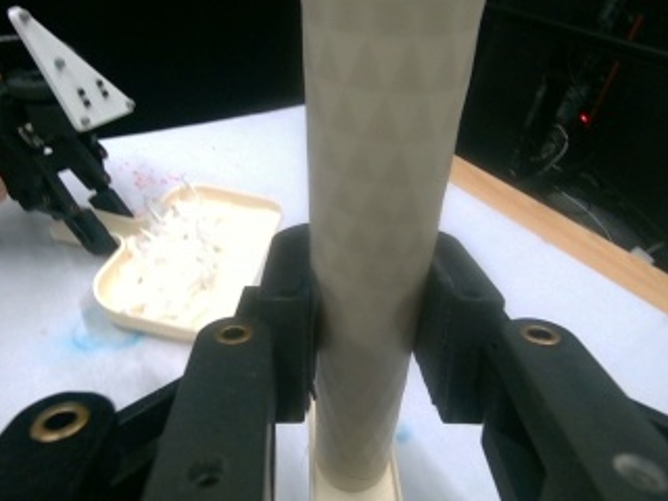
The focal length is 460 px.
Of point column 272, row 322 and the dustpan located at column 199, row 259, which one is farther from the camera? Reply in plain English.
The dustpan located at column 199, row 259 is the more distant one.
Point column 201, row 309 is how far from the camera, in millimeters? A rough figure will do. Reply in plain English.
330 millimeters, roughly.
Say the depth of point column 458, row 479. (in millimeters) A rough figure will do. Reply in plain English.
Close to 253 millimeters.
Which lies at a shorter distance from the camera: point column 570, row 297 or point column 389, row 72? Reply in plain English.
Point column 389, row 72 is the nearer one.
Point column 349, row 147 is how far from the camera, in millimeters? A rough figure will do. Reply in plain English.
Its depth is about 69 millimeters.
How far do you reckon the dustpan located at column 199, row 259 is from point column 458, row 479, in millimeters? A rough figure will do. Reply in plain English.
Around 242 millimeters, point to point.
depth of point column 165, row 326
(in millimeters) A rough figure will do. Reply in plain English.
Its depth is about 301 millimeters.
